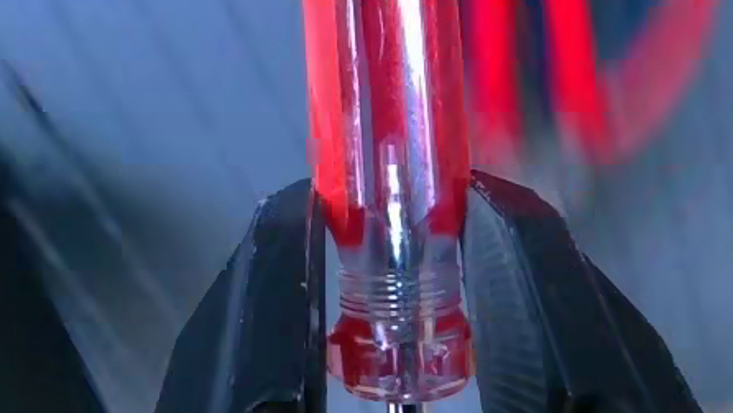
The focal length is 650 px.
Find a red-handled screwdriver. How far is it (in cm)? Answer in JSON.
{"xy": [383, 58], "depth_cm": 9.5}
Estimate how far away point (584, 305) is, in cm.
6.5
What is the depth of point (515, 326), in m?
0.07
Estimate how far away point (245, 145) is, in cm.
27.7
